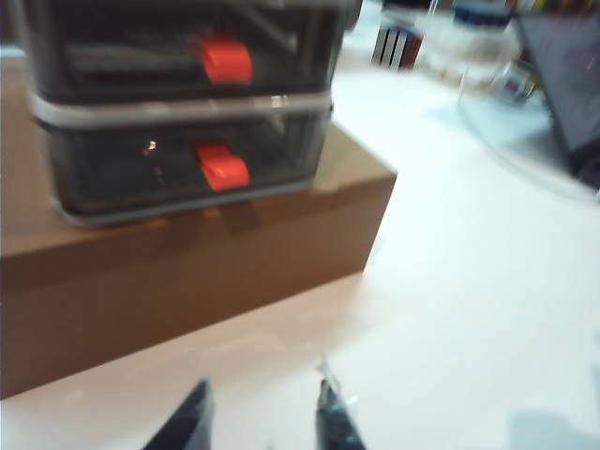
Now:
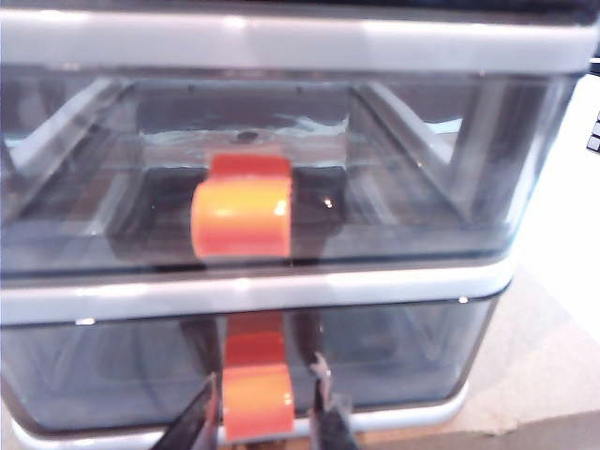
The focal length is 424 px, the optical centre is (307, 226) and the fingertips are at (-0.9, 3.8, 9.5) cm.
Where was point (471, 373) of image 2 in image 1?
[319, 163]
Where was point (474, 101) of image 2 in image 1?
[306, 20]
